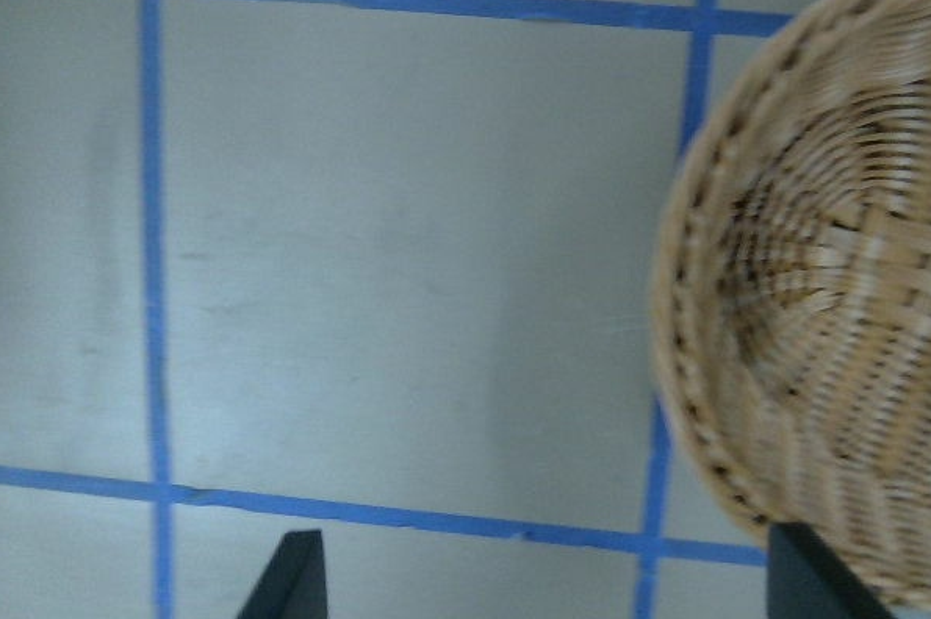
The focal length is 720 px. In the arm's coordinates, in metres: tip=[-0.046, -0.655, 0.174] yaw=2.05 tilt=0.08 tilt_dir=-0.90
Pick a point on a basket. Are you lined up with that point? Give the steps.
Basket: at (820, 285)
Where the gripper would land: (546, 369)
Error right in the picture ≈ 0.115 m
Error up in the picture ≈ 0.039 m
Picture right, in the arm's axes = (cos(yaw), sin(yaw)) = (cos(2.05), sin(2.05)) = (-0.461, 0.887)
Picture up, in the arm's axes = (-sin(yaw), cos(yaw)) = (-0.887, -0.461)
Move = error right · picture right + error up · picture up = 0.115 · (-0.461, 0.887) + 0.039 · (-0.887, -0.461) = (-0.088, 0.084) m
New position = tip + move = (-0.046, -0.655) + (-0.088, 0.084) = (-0.134, -0.571) m
Distance to move = √((-0.088)² + 0.084²) = 0.122 m
Lined up (within 0.02 m)? 0.122 ≥ 0.02, so no
